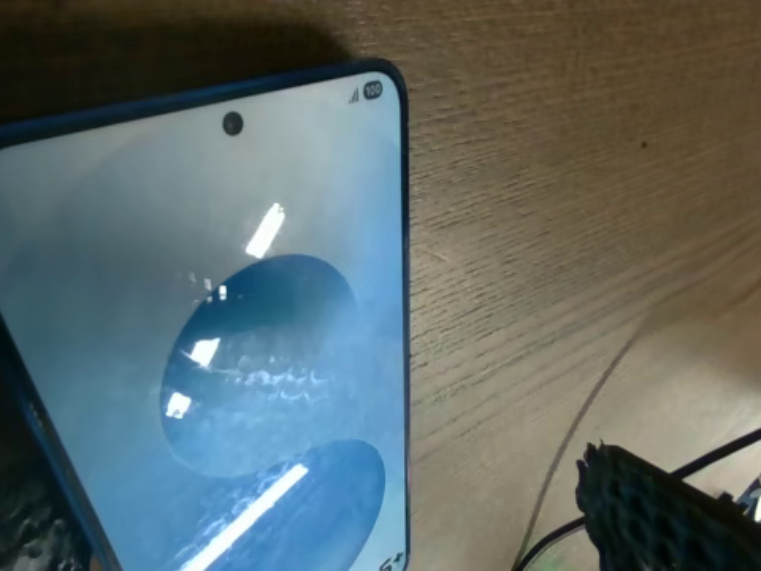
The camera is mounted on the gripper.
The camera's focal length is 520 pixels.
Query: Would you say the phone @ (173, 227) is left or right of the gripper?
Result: left
